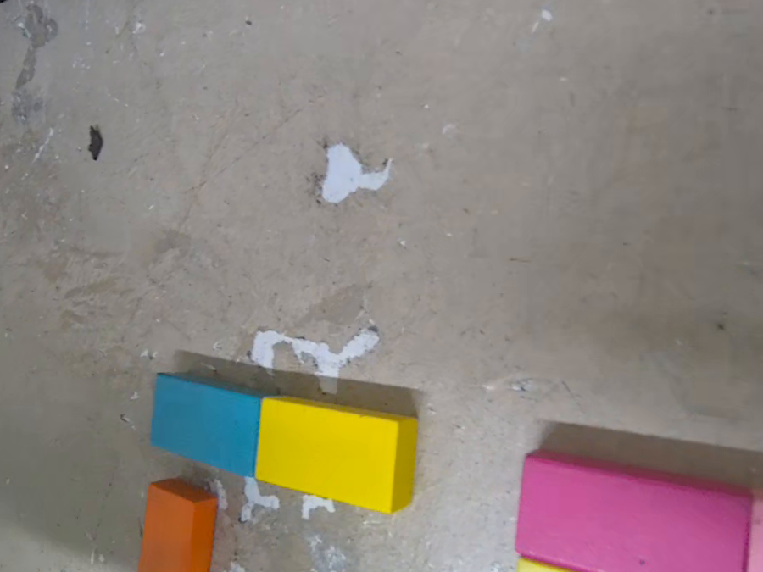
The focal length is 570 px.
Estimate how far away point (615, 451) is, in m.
0.18
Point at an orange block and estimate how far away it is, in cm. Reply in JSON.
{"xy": [177, 535], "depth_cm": 23.9}
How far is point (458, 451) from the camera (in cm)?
19.8
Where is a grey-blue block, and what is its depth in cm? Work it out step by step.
Position in the image: (205, 415)
Endpoints: (198, 461), (213, 381)
Apparent size = √((213 - 198)² + (461 - 381)²) = 81 px
True size ≈ 3.1 cm
Distance from the camera = focal length × true size / apparent size = 570 × 3.1 / 81 = 21.8 cm
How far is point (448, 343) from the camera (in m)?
0.20
